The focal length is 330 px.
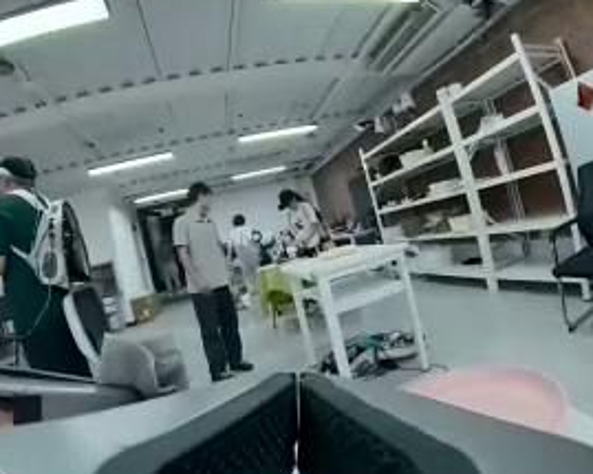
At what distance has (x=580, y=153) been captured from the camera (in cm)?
171.8

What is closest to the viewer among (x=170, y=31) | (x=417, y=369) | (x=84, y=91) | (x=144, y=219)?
(x=417, y=369)

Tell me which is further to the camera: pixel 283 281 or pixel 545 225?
pixel 283 281

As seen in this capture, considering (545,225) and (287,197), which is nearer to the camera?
(545,225)

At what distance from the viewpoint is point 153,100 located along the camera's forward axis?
3.18 metres

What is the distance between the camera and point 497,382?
47.2cm

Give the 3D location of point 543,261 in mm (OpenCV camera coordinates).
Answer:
(2173, 246, 2560)

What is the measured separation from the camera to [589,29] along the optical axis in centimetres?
173.8

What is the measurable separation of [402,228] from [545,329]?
7.858 feet

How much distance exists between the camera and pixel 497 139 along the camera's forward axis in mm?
2719

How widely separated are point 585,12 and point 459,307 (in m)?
2.59

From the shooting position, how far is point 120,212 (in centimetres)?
551.6

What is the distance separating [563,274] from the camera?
1.50 m

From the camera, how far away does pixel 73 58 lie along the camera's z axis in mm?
2295

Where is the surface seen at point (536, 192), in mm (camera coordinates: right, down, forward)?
(2175, -369, 2619)

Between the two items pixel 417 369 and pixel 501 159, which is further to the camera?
pixel 501 159

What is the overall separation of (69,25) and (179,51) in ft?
4.38

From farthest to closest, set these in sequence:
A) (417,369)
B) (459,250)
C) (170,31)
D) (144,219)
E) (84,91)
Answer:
1. (144,219)
2. (459,250)
3. (84,91)
4. (170,31)
5. (417,369)

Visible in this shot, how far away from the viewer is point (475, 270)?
307.1 centimetres

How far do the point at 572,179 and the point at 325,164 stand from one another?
4.46 meters

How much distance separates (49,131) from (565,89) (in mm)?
5008

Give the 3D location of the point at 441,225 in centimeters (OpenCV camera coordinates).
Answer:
(154.3, -10.4, 337.4)

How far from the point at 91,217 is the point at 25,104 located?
109.51 inches
